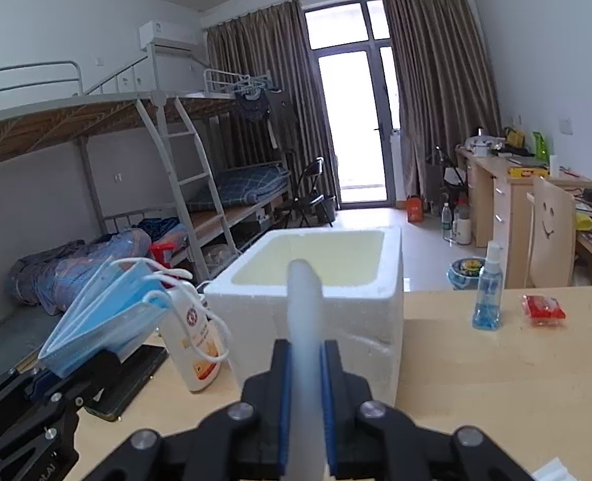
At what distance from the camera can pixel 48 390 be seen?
118 mm

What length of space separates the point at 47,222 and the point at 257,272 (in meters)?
2.378

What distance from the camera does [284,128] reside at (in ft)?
11.341

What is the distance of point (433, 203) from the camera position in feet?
10.290

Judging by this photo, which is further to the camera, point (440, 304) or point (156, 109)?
point (156, 109)

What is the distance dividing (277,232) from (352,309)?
20.9 cm

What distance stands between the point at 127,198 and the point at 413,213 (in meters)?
2.792

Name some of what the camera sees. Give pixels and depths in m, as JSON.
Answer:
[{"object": "red packet", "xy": [543, 311], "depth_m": 0.351}, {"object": "wooden table", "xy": [538, 391], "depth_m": 0.257}, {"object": "white soft strip", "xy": [304, 308], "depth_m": 0.134}, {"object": "foam box", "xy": [346, 313], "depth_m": 0.248}, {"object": "blue spray bottle", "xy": [486, 293], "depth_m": 0.375}, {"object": "masks", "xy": [112, 319], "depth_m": 0.146}]

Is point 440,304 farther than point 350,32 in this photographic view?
No

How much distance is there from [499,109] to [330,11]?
2.285m

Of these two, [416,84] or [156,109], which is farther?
[416,84]

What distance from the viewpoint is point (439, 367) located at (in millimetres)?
347

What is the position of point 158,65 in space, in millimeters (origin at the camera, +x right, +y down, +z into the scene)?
(-1528, -1979, 2941)

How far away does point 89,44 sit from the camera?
6.739 ft

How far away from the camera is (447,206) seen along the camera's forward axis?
258.5 cm

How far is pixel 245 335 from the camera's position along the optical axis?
294 millimetres

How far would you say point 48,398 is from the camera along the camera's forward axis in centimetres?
11.2

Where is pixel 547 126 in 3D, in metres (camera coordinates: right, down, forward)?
(1.783, -0.873, 1.648)
